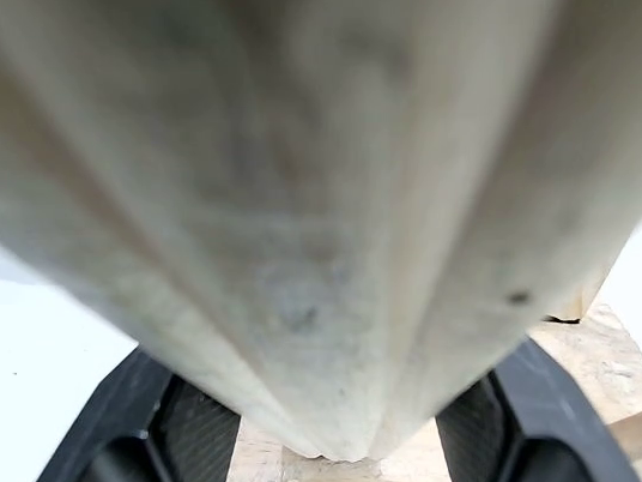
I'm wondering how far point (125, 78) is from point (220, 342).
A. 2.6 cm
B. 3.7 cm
B

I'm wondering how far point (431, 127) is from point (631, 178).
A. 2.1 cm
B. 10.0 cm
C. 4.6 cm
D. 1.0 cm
A

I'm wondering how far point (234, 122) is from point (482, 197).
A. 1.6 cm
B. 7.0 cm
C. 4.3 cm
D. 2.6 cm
D

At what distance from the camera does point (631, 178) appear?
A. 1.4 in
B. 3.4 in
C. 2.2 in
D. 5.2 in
A

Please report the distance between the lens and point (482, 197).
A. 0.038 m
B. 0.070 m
A

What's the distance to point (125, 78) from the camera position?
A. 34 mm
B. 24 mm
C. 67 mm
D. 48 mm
A

